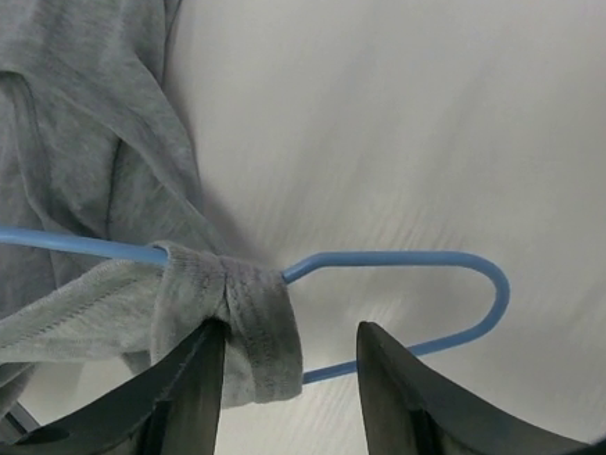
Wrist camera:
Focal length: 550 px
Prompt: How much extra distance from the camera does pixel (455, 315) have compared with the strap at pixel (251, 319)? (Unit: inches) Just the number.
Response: 2.1

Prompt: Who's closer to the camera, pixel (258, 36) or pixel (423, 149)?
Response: pixel (423, 149)

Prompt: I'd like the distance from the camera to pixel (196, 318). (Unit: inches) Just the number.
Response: 5.7

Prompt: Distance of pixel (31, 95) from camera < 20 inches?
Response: Yes.

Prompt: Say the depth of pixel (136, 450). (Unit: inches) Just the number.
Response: 2.7

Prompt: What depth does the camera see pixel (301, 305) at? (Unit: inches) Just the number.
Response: 9.0

